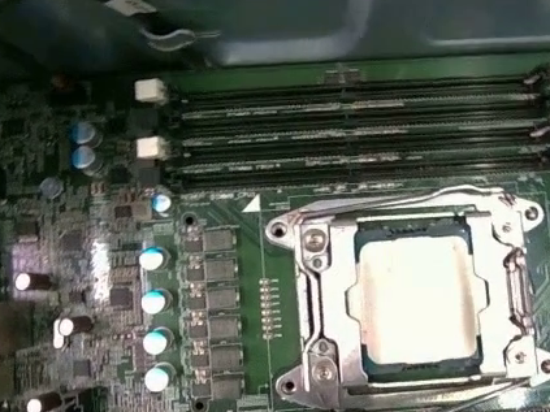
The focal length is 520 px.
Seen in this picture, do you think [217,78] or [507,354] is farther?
[217,78]

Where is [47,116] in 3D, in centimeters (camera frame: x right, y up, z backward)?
(-8.5, 3.4, -20.1)

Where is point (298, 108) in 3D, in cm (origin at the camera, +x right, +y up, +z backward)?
(0.9, 3.7, -19.6)

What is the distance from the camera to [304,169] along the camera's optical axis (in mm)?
190

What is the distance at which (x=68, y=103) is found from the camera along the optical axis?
0.659 ft

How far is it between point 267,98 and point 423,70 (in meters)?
0.061

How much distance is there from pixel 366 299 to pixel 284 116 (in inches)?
2.89

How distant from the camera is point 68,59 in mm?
189

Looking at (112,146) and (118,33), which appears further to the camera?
(112,146)

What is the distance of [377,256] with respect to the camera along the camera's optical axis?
181mm

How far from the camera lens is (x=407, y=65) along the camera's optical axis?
0.198 m

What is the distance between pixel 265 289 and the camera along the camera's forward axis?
0.616ft

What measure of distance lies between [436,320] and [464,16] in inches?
4.15

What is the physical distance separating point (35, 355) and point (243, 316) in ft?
0.249

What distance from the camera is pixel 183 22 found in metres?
0.176

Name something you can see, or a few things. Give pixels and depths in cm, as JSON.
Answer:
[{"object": "motherboard", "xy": [217, 303], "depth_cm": 18.1}, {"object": "cpu", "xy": [423, 300], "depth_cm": 17.8}]

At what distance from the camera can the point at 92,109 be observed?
0.200 m
